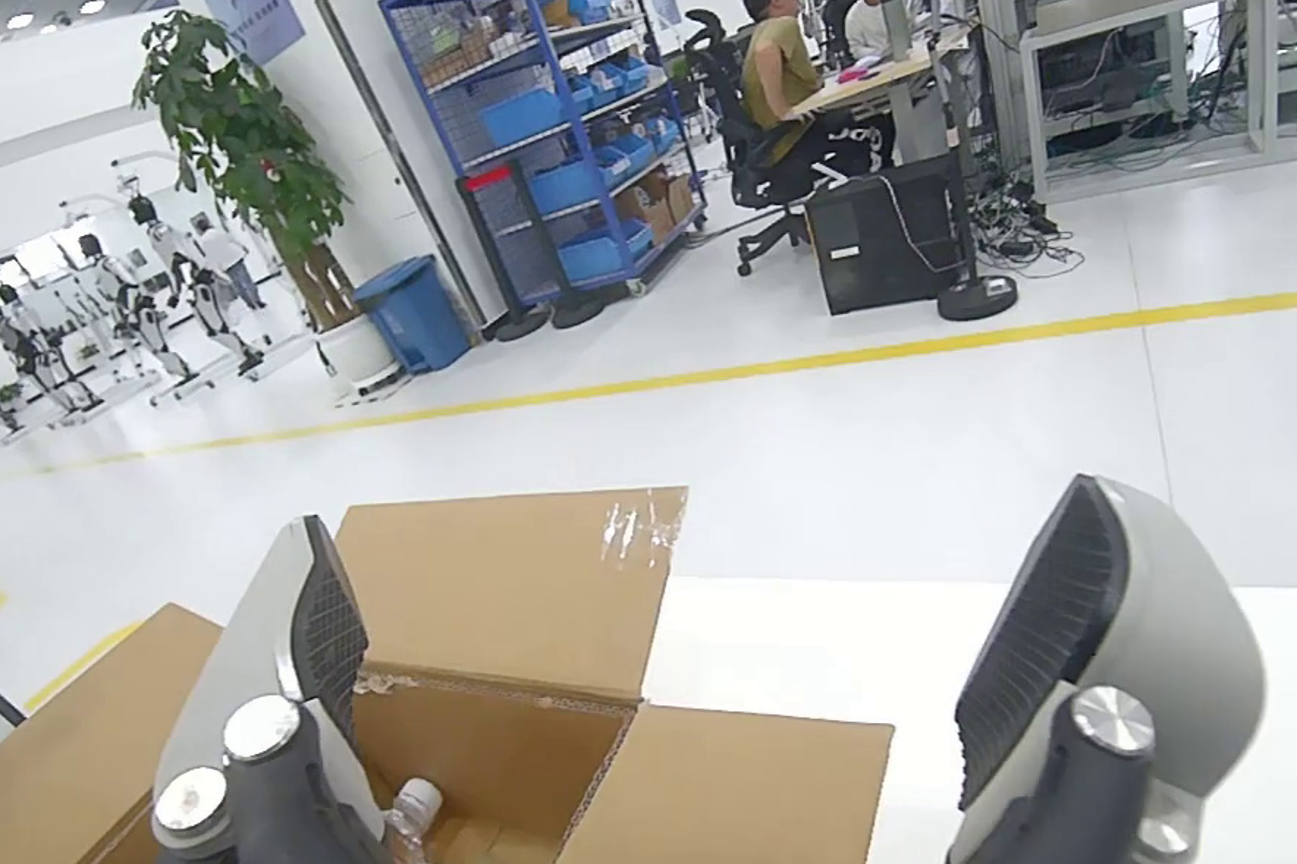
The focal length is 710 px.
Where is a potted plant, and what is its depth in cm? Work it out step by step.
Pixel: (234, 128)
Endpoints: (219, 199), (308, 133)
Size in the image = sqrt((308 - 219)**2 + (199 - 133)**2) = 111 px
Real size ~ 53.1 cm
Depth = focal length * real size / size in the image = 710 * 53.1 / 111 = 339.6 cm
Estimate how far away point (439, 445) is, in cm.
288.1
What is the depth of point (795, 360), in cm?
241.6
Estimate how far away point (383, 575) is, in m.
0.474
